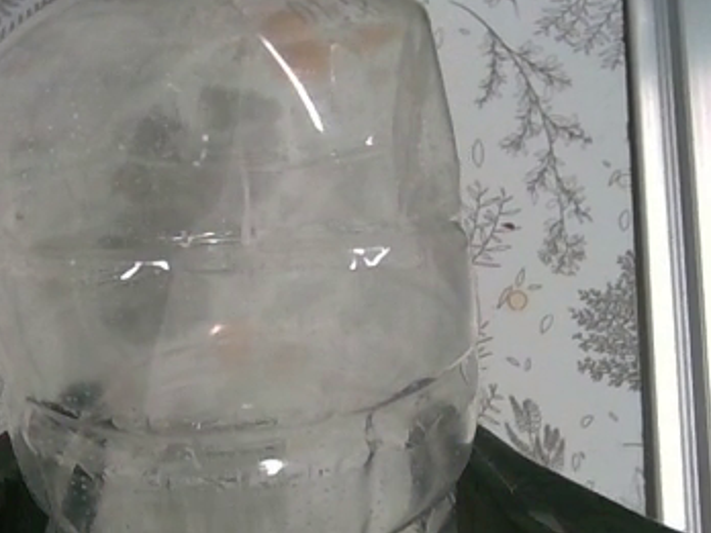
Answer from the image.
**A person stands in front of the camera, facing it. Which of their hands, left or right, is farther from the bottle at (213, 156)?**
Left.

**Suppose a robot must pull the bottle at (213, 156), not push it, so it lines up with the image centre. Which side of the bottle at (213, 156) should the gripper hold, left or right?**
Right.

